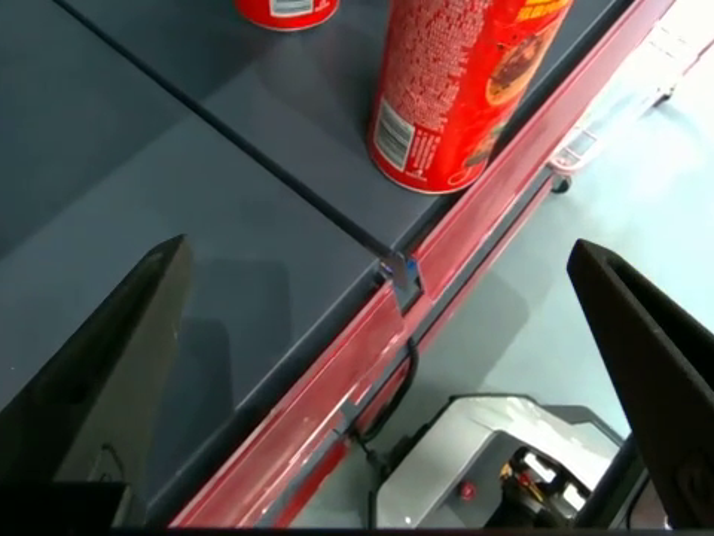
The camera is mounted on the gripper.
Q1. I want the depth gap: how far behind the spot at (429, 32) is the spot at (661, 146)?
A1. 1.38 metres more distance.

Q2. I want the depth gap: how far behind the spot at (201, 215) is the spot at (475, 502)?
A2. 0.63 metres more distance.

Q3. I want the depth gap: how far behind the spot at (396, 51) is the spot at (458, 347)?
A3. 0.98 metres more distance.

